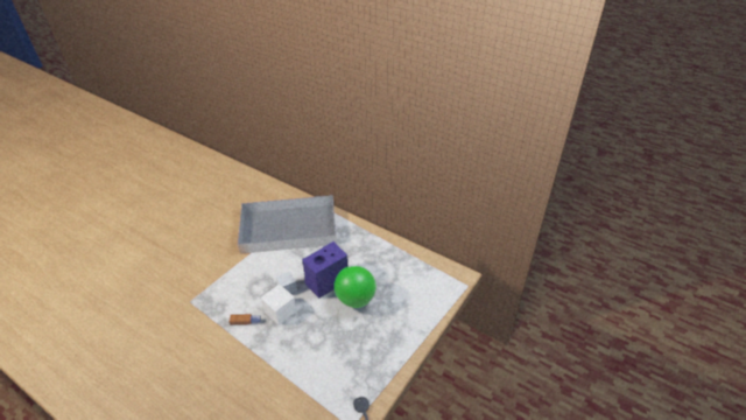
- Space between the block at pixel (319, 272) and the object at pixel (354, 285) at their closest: 0.7 cm
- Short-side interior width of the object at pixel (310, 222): 10.9 cm
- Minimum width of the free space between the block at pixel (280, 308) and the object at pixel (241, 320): 1.1 cm
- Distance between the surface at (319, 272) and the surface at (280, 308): 8.4 cm
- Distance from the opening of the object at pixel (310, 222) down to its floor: 2.3 cm
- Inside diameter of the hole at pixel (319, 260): 2.1 cm
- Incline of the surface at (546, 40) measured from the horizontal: 90 degrees
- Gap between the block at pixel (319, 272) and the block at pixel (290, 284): 1.7 cm
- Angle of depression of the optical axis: 43 degrees
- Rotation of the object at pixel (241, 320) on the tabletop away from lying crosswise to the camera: 1 degree
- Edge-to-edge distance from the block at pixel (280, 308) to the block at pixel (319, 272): 4.3 cm
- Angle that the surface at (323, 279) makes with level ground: 90 degrees
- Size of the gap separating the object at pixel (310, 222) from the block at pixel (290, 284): 7.5 cm
